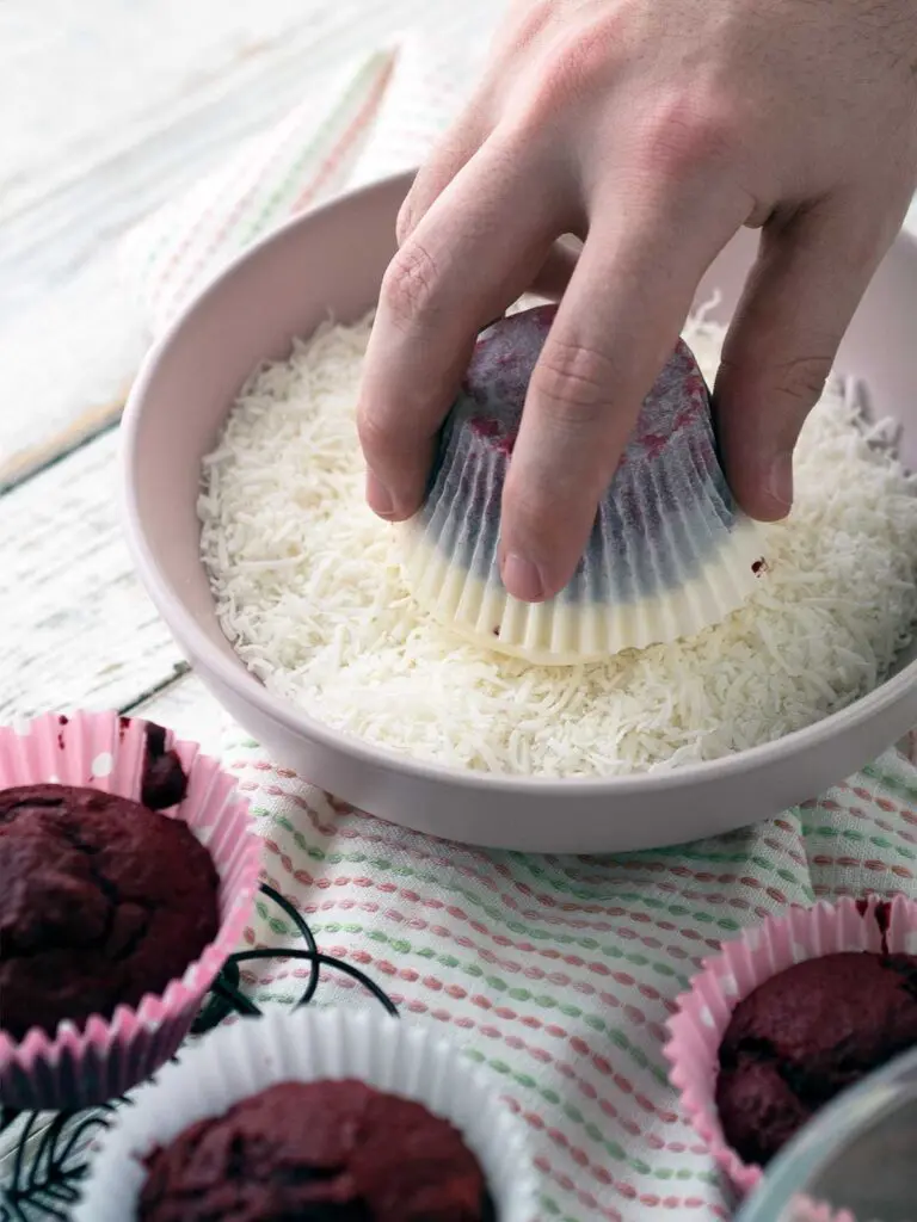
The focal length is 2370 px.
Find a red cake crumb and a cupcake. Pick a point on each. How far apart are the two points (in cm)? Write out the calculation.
Red cake crumb: pixel (161, 772), depth ≈ 42.0 cm
Cupcake: pixel (629, 544), depth ≈ 43.7 cm
Offset in the image plane ≈ 9.4 cm
Depth offset = 43.7 - 42.0 = 1.7 cm
Straight-line distance = √(offset in the image plane² + depth offset²) = √(9.4² + 1.7²) = 9.6 cm
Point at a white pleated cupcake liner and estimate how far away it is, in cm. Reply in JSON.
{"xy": [584, 619], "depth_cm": 43.9}
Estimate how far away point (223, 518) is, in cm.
47.7
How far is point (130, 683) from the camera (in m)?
0.49
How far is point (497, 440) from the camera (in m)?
0.43
